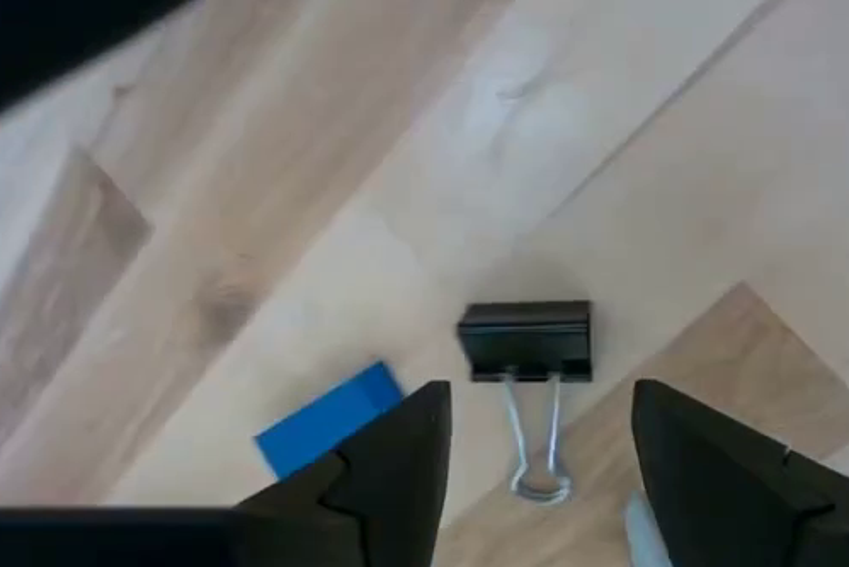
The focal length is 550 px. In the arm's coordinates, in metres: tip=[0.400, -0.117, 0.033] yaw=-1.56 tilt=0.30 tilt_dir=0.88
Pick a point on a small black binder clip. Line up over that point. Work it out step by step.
Small black binder clip: at (526, 346)
Where the gripper would land: (564, 367)
Offset right in the image ~ -0.010 m
Offset up in the image ~ 0.005 m
Image right, in the arm's axes = (cos(yaw), sin(yaw)) = (cos(-1.56), sin(-1.56)) = (0.011, -1.000)
Image up, in the arm's axes = (-sin(yaw), cos(yaw)) = (1.000, 0.011)
Move = offset right * image right + offset up * image up = -0.010 * (0.011, -1.000) + 0.005 * (1.000, 0.011) = (0.005, 0.010) m
New position = tip + move = (0.400, -0.117) + (0.005, 0.010) = (0.405, -0.107) m
Length of the move = sqrt(0.005**2 + 0.010**2) = 0.011 m
Lined up before the move (within 0.02 m)? 0.011 < 0.02, so yes
